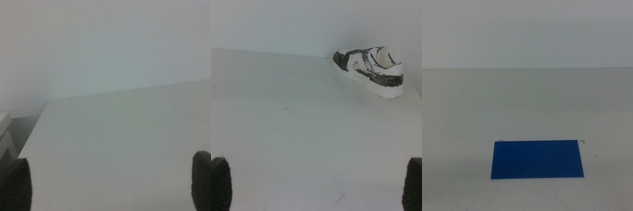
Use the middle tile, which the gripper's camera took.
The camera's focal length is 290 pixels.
The lateral move that lines the hand up with the shoe at pixel <369, 70> is 10.8 centimeters to the right.
